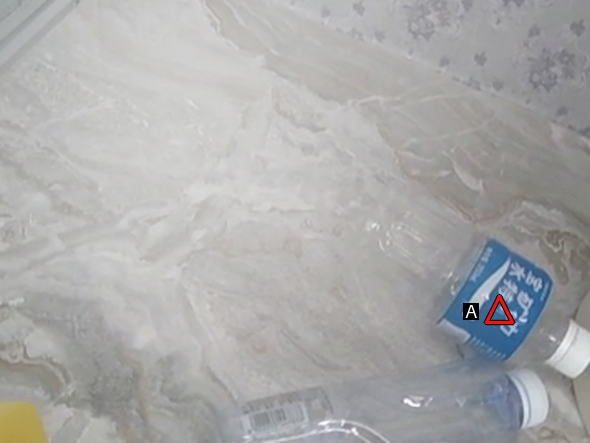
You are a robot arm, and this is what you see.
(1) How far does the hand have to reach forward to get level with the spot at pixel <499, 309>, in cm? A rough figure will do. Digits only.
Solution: 24
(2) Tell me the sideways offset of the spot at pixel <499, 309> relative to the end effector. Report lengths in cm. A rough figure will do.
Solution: right by 8
